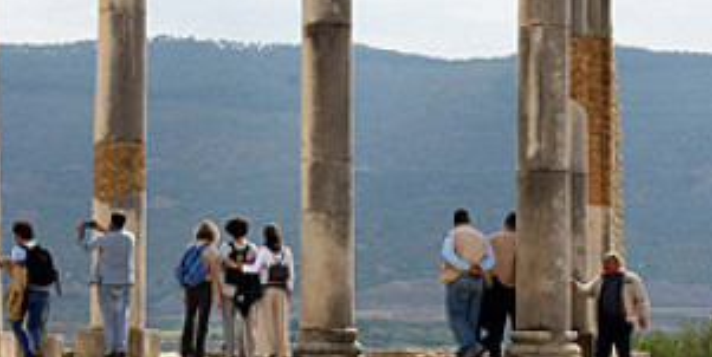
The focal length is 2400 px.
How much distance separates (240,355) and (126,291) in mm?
1404

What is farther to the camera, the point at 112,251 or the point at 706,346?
the point at 706,346

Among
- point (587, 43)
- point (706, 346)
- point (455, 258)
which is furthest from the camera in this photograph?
point (706, 346)

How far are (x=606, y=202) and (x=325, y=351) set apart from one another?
6.88 m

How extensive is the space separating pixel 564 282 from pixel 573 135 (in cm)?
441

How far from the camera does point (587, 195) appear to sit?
30.9 meters

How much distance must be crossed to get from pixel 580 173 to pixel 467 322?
5021 millimetres

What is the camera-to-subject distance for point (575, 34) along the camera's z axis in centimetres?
3050

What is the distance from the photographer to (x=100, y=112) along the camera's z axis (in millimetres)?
27759

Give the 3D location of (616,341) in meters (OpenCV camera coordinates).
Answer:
(2.86, 1.79, 26.30)

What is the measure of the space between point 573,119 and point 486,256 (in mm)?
5201

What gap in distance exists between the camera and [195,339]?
25.2 meters

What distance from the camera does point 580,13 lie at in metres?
30.2

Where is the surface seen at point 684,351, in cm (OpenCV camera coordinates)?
(971, 510, 7075)

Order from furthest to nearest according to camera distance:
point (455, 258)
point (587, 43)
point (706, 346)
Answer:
point (706, 346) > point (587, 43) > point (455, 258)

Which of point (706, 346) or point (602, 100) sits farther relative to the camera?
point (706, 346)

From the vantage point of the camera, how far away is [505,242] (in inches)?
1040

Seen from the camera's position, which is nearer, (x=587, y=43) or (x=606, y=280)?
(x=606, y=280)

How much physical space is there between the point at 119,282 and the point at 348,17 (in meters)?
3.92

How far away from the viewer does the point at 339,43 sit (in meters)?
26.2

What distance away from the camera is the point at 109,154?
90.5ft

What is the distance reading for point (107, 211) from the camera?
27713 millimetres

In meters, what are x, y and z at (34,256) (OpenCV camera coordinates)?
(-3.35, 0.81, 25.09)
